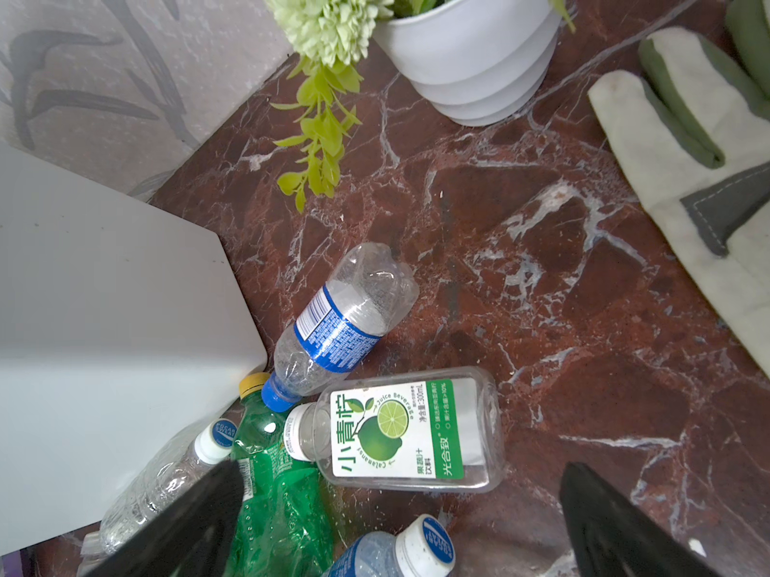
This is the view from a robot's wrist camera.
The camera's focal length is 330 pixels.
### What advance is still needed to bring the fingertips level with the glove, in inches? Use a full sentence.
Ignoring sideways offset, the glove is ahead of the fingertips along the gripper's axis by 4.9in.

### Which way, and how far, should the hand shift sideways to be centered on the white flower pot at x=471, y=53, in inches? Use a full sentence.
The lateral move that lines the hand up with the white flower pot is 1.7in right.

### How far should I advance the hand so its fingertips are level with the white flower pot, in inches? Use a full sentence.
The approach depth from the fingertips to the white flower pot is about 6.1in.

